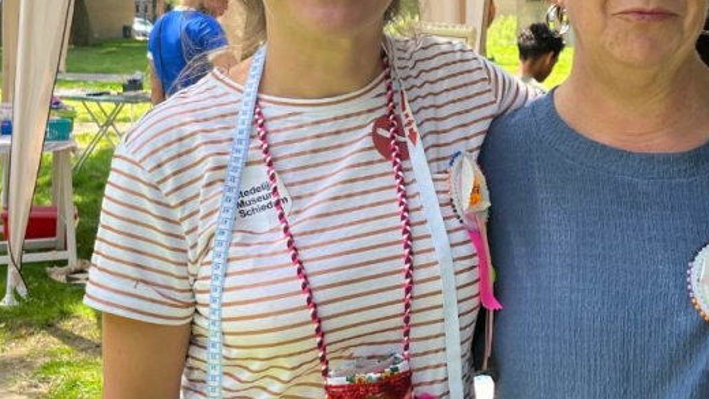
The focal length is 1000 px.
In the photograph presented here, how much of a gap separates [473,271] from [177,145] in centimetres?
47

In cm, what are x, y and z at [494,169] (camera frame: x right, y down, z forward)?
(22, -5, 156)

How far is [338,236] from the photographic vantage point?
1.44 m

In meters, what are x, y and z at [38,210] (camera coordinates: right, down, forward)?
(-2.21, 0.07, 7.09)

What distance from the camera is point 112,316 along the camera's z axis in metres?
1.45

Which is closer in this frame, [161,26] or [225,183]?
[225,183]

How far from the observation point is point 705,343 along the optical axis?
4.32 ft

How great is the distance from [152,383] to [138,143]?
0.35 m

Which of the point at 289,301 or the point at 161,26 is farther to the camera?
the point at 161,26

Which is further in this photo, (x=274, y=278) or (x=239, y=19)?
(x=239, y=19)

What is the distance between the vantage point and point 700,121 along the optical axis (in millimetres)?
1438

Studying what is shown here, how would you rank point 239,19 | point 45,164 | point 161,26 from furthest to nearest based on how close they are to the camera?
point 45,164 → point 161,26 → point 239,19

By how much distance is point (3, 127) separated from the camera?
681 centimetres

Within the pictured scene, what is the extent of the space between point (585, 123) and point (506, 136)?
0.14 m

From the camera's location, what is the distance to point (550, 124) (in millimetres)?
1511

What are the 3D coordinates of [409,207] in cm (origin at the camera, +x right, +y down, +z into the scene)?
(8, 1, 148)

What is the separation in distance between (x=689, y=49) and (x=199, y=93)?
2.40 ft

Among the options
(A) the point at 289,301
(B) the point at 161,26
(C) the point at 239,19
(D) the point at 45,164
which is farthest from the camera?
(D) the point at 45,164

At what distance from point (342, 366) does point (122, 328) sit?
0.32 meters

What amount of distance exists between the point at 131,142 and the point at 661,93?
77cm

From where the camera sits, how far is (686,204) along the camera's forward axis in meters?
1.37

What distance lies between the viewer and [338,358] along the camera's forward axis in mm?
1442

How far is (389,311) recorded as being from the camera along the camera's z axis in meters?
1.45
